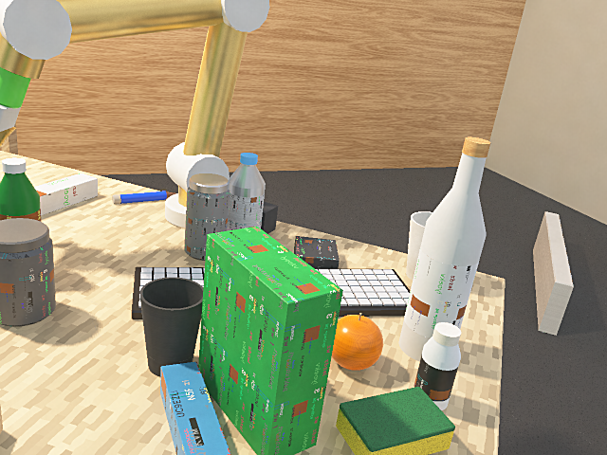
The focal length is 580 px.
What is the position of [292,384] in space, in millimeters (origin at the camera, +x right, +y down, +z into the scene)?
(-10, 150, 551)

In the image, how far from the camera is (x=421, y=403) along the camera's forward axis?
2.134 ft

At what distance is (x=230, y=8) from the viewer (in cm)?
94.9

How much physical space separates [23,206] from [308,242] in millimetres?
464

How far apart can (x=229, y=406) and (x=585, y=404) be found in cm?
152.0

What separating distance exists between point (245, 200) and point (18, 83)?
38.8 cm

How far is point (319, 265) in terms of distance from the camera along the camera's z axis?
0.977m

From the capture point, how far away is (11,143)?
203.9 centimetres

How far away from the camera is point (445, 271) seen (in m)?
0.725

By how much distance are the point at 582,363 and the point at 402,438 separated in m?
1.639

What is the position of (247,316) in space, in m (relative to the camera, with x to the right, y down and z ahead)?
(-0.056, 0.088, 0.567)

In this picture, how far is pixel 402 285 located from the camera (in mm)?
942

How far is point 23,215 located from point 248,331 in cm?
42.9

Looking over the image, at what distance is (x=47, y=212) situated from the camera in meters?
1.061

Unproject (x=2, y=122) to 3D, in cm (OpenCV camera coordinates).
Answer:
(-43.7, -15.2, 83.0)

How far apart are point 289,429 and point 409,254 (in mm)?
488

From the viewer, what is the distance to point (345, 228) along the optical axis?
280.0cm

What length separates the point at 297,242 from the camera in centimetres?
102.0
